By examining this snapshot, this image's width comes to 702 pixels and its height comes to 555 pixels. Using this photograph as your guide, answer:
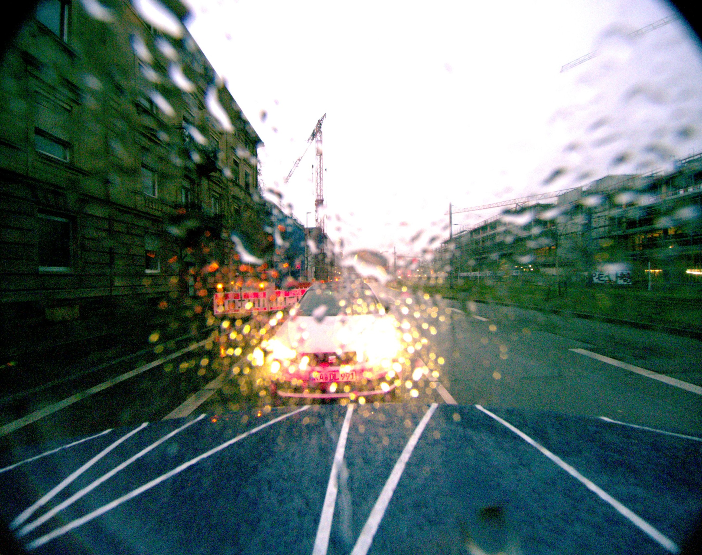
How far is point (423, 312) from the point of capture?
1056 cm

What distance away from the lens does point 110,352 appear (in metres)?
5.81

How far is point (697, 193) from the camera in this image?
107 ft

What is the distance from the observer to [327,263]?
36081 mm

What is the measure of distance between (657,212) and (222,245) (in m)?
66.9

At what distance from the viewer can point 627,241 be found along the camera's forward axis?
44950 millimetres

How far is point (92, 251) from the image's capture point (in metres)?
8.92

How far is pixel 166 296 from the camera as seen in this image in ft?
40.2

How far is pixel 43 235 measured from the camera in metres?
7.74

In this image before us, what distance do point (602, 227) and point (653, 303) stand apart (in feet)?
151

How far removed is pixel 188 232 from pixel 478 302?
15492mm

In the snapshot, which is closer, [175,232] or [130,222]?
[130,222]

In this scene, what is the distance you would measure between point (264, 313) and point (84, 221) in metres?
6.92

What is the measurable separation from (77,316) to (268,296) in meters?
6.20

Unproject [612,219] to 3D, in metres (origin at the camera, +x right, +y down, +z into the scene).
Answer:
(47.24, -10.98, 44.82)

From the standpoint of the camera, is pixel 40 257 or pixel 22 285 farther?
pixel 40 257

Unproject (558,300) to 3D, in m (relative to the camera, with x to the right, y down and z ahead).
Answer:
(10.47, 1.04, 12.53)

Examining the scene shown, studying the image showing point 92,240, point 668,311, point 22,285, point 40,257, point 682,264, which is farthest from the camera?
point 682,264

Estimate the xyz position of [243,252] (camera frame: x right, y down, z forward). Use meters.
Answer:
(-9.27, -2.36, 20.95)

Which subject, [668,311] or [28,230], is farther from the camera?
[668,311]

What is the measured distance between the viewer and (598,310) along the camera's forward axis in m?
10.2

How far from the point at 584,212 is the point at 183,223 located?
6817cm

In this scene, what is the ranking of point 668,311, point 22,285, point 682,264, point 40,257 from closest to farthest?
point 22,285 < point 40,257 < point 668,311 < point 682,264
